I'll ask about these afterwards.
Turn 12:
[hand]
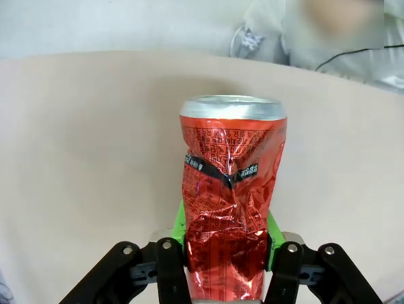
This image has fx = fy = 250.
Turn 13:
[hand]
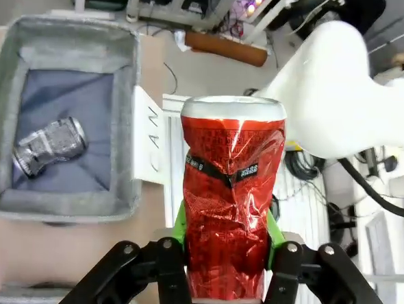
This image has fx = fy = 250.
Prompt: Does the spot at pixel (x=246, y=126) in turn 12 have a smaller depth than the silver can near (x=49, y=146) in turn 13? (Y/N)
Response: Y

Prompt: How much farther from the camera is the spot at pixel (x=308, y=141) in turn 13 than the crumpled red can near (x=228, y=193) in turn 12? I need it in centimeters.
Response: 20.3 centimeters

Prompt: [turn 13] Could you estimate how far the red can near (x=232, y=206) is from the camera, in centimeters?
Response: 10.8 centimeters

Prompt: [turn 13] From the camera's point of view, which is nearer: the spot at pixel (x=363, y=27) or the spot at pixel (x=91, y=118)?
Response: the spot at pixel (x=91, y=118)

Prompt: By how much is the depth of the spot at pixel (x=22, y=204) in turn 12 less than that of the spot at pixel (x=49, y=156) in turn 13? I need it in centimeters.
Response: 14.5 centimeters

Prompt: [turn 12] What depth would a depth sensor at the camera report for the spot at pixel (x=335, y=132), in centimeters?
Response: 17.9 centimeters

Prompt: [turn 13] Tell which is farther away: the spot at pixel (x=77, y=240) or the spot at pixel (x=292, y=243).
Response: the spot at pixel (x=77, y=240)

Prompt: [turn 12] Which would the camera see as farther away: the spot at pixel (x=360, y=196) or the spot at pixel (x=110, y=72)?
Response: the spot at pixel (x=360, y=196)

